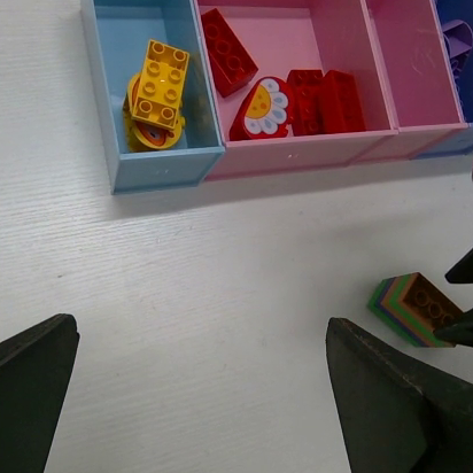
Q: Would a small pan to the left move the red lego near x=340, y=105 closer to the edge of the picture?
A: yes
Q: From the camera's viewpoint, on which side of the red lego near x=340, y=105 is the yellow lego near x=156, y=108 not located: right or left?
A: right
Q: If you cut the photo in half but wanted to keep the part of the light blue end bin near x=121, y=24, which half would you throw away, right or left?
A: right
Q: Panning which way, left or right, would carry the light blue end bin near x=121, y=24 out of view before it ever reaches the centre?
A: right
